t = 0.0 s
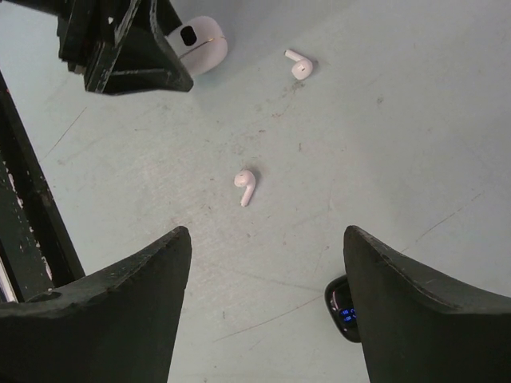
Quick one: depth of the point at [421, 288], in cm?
7.8 cm

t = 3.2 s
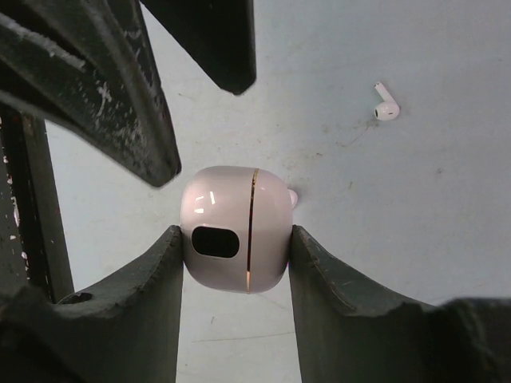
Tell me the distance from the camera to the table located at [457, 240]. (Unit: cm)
30.4 cm

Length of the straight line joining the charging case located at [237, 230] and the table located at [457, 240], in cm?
25.4 cm

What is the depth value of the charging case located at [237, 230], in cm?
12.8 cm

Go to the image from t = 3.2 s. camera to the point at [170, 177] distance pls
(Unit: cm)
9.8 cm

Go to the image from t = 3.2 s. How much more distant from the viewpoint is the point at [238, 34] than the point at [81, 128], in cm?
3.0 cm

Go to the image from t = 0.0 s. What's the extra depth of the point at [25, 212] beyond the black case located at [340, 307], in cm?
8.9 cm

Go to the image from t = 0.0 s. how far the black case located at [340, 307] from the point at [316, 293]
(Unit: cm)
2.8 cm

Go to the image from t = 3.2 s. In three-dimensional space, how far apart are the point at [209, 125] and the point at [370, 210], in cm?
15.2 cm

